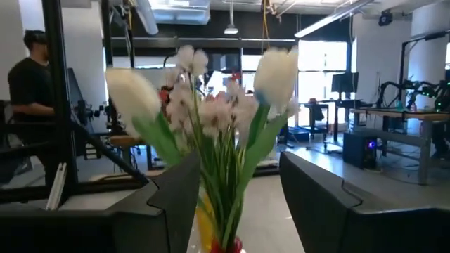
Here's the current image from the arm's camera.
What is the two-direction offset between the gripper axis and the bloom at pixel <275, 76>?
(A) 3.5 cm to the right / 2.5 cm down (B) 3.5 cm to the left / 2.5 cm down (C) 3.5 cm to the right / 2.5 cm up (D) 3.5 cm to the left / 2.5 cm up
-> C
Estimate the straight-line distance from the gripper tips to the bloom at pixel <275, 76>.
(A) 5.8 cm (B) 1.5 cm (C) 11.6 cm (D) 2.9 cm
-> C
